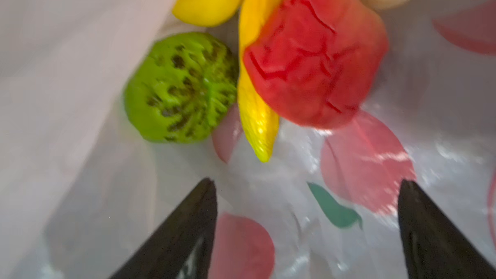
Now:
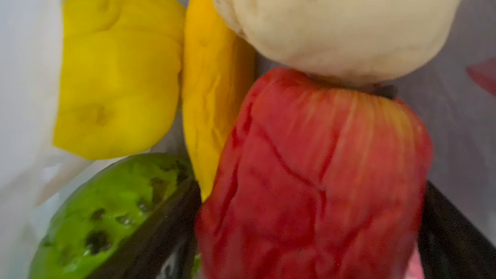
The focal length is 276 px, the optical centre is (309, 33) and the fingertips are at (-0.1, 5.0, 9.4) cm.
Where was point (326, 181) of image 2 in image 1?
[337, 26]
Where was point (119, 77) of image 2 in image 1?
out of view
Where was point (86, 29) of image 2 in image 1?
out of view
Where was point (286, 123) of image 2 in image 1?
out of view
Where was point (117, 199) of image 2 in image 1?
[191, 44]
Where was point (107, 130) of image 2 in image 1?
[198, 0]
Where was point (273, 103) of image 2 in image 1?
out of view
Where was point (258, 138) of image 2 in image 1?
[301, 4]
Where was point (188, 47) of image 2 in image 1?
out of view
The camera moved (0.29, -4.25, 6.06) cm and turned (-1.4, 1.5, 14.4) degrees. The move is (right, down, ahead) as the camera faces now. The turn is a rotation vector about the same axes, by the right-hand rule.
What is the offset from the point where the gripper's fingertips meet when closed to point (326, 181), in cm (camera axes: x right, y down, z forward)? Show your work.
Same point in image 1: (337, 26)
Lens distortion: small
Corrected for the turn = (337, 26) rotated by (1.4, -1.5, -14.4) degrees = (326, 14)
Shift in y = 14 - 181 = -167 px
Pixels from centre = 14 - 33 = -19 px
Depth = (focal length · move down - pixels from centre · move ahead) / shift = (276 · (-4.25) - (-19) · 6.06) / (-167) = (-1173 - (-115.14)) / (-167) = -1057.86 / (-167) = 6.3 cm
Right of the camera ≈ 0.4 cm
Down from the camera ≈ 3.2 cm
Offset = (right, down, depth) - fingertips = (0.4, 3.2, 6.3) - (-0.1, 5.0, 9.4) = (0.5, -1.8, -3.1) cm
Would closing now pinch that exact spot? no
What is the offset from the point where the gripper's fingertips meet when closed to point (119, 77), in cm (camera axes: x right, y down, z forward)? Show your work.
Same point in image 1: out of view, so can't triangulate
Depth by eye ≈ 10.5 cm
Right of the camera ≈ -7.2 cm
Down from the camera ≈ 1.5 cm
Offset = (right, down, depth) - fingertips = (-7.2, 1.5, 10.5) - (-0.1, 5.0, 9.4) = (-7.1, -3.5, 1.1) cm
Would closing now pinch that exact spot? no
